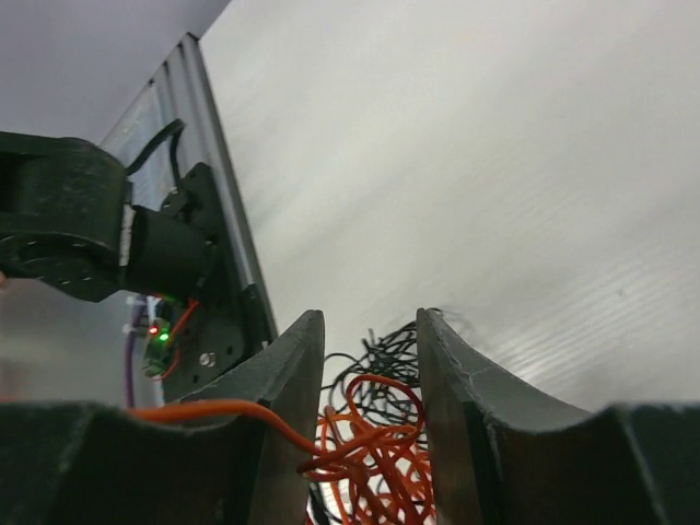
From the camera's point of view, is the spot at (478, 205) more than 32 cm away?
no
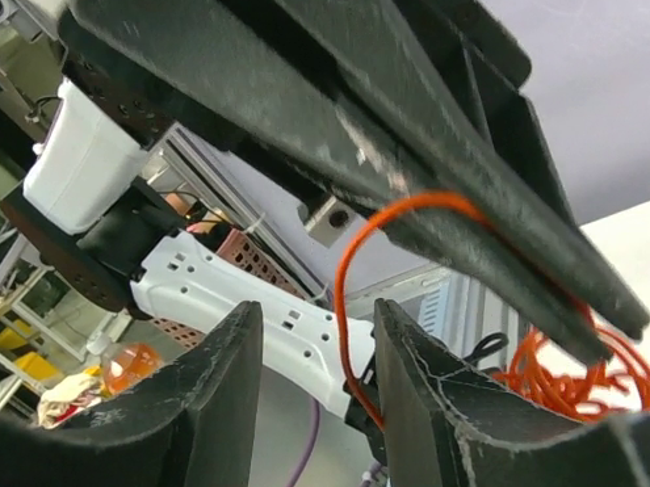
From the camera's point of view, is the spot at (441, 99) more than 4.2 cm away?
yes
